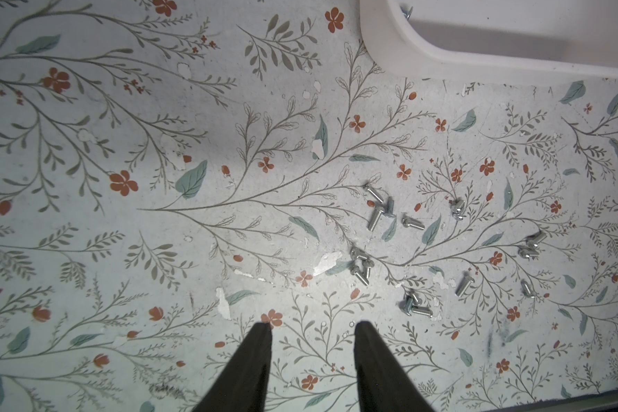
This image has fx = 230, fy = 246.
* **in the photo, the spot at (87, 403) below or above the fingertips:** below
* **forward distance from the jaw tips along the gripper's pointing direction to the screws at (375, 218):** 126 mm
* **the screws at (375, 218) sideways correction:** right by 53 mm
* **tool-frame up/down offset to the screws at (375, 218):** down by 23 mm
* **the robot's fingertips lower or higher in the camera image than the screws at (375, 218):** lower
